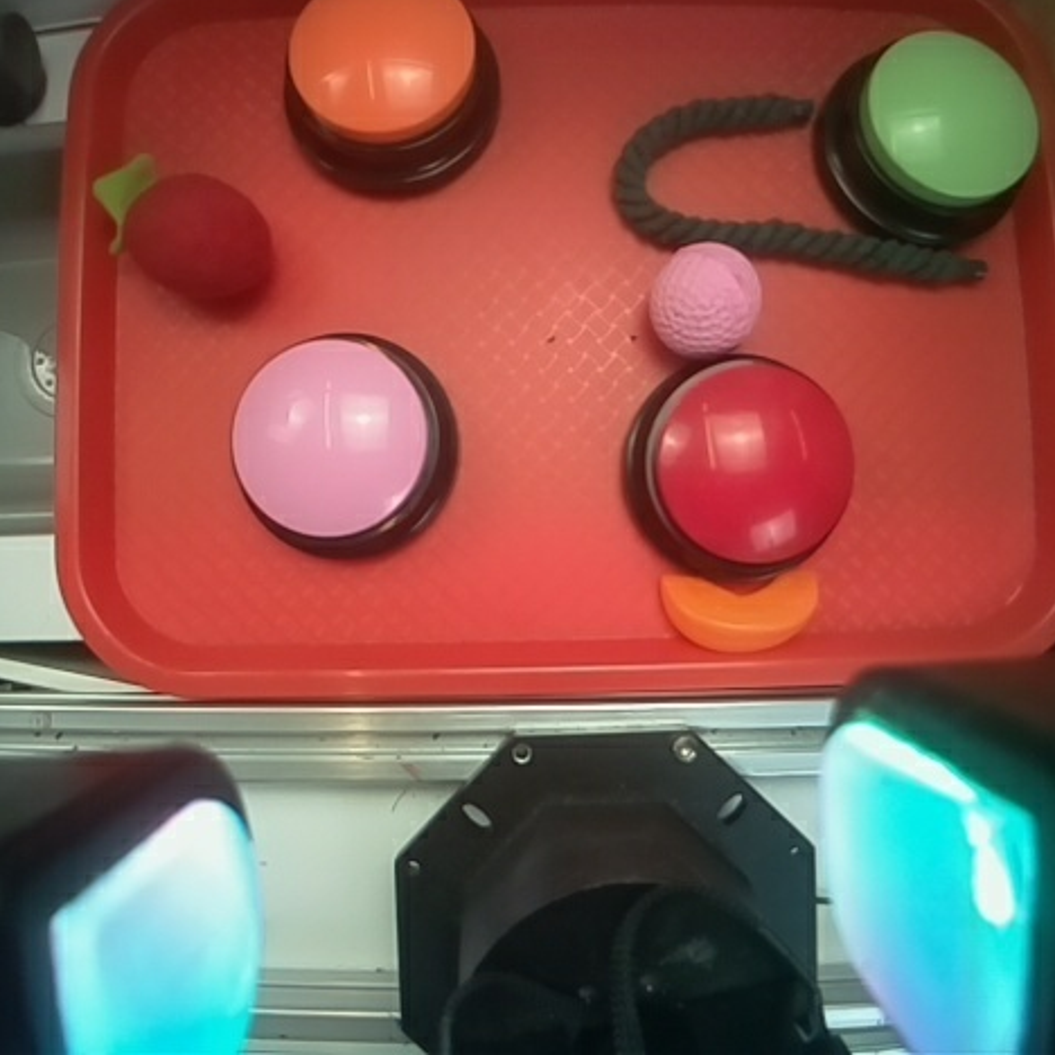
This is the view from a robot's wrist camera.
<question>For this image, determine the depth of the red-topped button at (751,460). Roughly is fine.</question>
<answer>26 centimetres.</answer>
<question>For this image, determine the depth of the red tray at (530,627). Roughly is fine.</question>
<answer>29 centimetres.</answer>
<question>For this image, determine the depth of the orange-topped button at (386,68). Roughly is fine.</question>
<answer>26 centimetres.</answer>
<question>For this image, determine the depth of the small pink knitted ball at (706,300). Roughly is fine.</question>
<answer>26 centimetres.</answer>
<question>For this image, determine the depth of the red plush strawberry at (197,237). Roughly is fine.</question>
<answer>26 centimetres.</answer>
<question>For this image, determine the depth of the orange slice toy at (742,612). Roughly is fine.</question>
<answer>28 centimetres.</answer>
